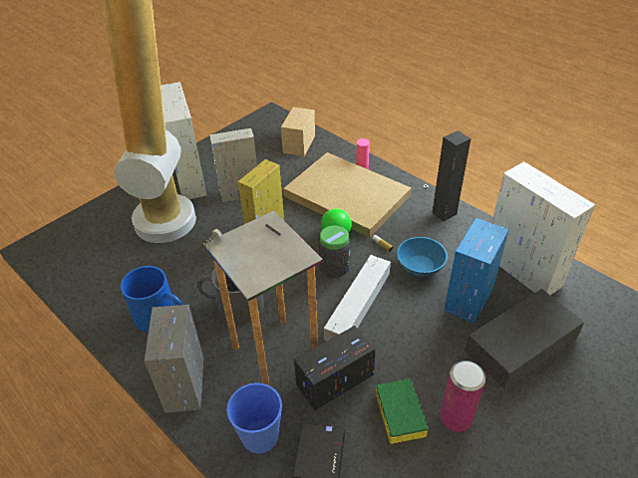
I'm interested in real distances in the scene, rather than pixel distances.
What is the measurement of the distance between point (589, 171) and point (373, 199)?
152.2 centimetres

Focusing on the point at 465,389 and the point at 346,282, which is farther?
the point at 346,282

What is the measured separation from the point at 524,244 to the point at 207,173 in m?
0.777

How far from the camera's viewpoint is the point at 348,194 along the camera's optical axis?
137.0 cm

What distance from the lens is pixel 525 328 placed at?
1058mm

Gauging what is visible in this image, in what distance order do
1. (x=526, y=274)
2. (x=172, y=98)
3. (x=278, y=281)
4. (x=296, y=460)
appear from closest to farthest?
1. (x=278, y=281)
2. (x=296, y=460)
3. (x=526, y=274)
4. (x=172, y=98)

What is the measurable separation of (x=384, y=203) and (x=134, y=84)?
59.2cm

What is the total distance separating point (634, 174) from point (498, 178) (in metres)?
0.563

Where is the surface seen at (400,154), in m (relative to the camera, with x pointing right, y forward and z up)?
(0.357, 2.595, 0.370)

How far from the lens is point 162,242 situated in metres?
1.302

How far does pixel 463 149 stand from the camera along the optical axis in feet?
3.972

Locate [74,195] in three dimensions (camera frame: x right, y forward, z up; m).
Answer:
(-1.014, 2.449, 0.180)

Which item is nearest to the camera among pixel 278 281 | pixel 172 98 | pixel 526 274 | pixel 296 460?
pixel 278 281

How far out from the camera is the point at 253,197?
1.187m

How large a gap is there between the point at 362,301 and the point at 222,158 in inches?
18.17

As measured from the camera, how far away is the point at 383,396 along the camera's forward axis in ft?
3.248

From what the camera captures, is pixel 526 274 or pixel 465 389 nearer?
pixel 465 389

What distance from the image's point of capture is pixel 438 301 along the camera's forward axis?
1.170 metres

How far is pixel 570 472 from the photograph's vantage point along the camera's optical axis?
3.017 ft

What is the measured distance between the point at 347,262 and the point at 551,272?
0.391 metres

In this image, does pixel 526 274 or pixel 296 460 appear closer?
pixel 296 460

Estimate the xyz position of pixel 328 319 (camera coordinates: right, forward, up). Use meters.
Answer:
(0.018, 1.145, -0.155)

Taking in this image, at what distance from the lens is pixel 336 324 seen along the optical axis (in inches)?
42.86
